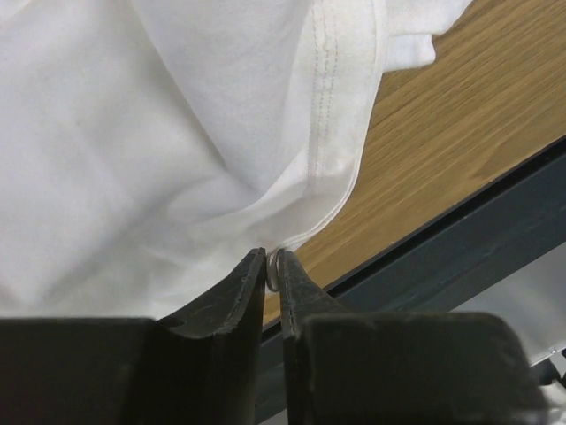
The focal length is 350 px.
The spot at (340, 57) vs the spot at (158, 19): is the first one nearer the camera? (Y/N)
N

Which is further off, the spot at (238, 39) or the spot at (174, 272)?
the spot at (174, 272)

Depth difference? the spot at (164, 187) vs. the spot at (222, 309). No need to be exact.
4 cm

